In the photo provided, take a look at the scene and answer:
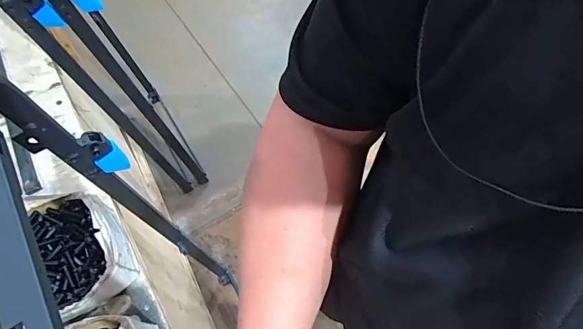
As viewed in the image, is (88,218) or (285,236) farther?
(88,218)

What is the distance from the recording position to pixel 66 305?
513 millimetres

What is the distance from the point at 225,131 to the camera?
1807mm

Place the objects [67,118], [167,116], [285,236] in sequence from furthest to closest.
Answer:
[167,116]
[67,118]
[285,236]

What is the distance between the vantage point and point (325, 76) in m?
0.273

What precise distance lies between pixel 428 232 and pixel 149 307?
0.474 metres

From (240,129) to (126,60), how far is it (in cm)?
55.5

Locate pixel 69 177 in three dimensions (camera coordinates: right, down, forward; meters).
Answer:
(-0.379, 0.022, 0.687)

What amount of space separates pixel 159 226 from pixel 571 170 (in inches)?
30.85

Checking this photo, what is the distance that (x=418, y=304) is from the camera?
251 millimetres

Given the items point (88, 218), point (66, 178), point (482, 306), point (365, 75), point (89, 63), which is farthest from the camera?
point (89, 63)

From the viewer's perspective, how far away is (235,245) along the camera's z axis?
4.746 feet

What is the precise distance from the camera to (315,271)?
0.337 metres

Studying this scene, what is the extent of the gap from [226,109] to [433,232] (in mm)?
1694

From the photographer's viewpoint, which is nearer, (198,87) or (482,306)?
(482,306)

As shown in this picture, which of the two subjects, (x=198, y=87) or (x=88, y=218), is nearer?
(x=88, y=218)

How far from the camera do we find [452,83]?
0.592 feet

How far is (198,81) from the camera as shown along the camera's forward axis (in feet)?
6.296

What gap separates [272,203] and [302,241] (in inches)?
1.52

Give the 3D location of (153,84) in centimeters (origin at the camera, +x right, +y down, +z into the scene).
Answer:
(-64.1, -37.0, 186.3)

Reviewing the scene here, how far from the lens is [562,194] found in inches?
6.29

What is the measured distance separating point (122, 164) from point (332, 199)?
400mm

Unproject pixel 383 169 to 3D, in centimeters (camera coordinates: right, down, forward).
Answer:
(6.6, 0.4, 29.0)
